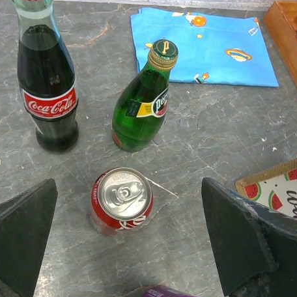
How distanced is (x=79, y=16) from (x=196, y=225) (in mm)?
430

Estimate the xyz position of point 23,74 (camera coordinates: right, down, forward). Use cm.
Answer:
(-11.2, -6.6, 21.8)

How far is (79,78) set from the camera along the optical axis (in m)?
0.42

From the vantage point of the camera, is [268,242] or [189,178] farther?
[189,178]

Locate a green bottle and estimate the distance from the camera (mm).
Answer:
(143,101), 287 mm

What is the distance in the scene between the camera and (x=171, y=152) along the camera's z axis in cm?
41.1

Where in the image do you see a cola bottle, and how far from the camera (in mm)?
(49, 92), 232 mm

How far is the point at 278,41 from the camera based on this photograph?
572 millimetres

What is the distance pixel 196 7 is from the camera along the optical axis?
56.6cm

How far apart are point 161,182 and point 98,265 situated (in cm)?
14.4

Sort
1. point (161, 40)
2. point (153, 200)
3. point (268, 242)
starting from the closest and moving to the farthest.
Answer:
point (268, 242) < point (161, 40) < point (153, 200)

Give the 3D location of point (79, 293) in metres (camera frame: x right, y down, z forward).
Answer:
(-0.085, 0.177, 0.302)

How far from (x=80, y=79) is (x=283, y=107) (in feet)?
1.27

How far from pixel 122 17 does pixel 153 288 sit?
1.575 ft

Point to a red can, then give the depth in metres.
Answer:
[121,201], 0.246 metres

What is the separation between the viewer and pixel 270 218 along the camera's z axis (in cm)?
8.9

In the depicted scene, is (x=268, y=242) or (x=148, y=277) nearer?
(x=268, y=242)

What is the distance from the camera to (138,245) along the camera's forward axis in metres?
0.34

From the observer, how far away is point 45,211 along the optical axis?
126mm

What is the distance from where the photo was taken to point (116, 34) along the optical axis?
48.3 cm
